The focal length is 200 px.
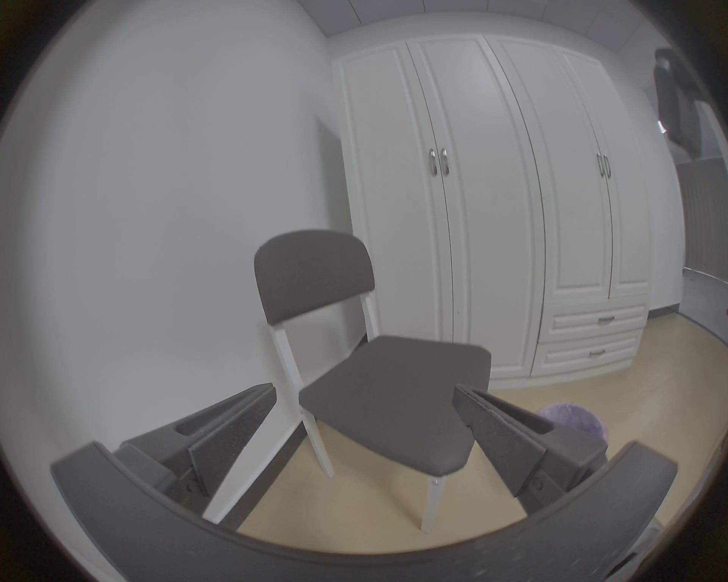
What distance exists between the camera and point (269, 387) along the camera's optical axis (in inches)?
3.63

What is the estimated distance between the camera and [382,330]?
90.6 cm

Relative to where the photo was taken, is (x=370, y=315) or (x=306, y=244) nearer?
(x=306, y=244)

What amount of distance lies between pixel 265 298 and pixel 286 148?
75.0cm

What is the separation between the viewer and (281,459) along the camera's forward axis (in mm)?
559

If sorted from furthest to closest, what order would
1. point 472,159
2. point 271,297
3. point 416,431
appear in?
point 472,159 → point 271,297 → point 416,431

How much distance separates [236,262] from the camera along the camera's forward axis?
1.731 feet

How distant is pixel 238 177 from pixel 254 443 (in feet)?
2.844

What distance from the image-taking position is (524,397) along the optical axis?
69.9 cm

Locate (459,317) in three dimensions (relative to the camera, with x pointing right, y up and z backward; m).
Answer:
(0.409, -0.107, -0.780)

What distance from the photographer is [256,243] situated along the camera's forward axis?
23.67 inches

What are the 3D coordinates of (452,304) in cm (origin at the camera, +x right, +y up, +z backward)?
(37.1, -5.0, -77.8)

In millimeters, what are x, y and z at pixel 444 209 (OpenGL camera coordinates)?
(314, 321, -694)

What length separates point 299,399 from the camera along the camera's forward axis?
16.39 inches

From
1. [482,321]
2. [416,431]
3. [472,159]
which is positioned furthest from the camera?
[482,321]

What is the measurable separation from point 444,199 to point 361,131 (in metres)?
0.466

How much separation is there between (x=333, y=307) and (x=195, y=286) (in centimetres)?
72.1

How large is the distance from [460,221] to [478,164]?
0.790ft

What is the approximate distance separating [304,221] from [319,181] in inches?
12.30

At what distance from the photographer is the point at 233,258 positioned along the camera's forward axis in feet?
1.688

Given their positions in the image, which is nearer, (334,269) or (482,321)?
(334,269)

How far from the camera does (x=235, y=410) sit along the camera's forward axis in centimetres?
6.4

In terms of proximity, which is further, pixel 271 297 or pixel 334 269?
pixel 334 269
